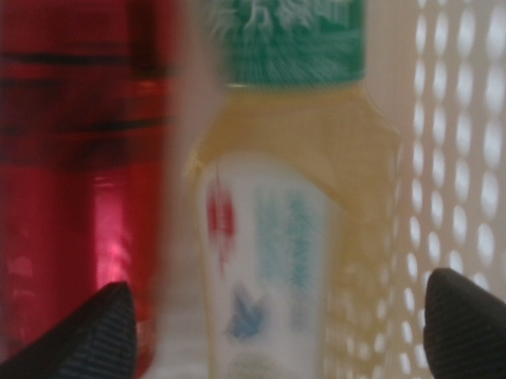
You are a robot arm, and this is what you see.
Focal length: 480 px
The distance from the gripper fingertips to the yellowish tea bottle at (x=289, y=191) is what? In m, please.
0.073 m

What's the left-right, up-down, front-back correction to get the jaws on the red can at (x=77, y=159)? In m, please.
0.077 m left; 0.017 m up; 0.077 m forward

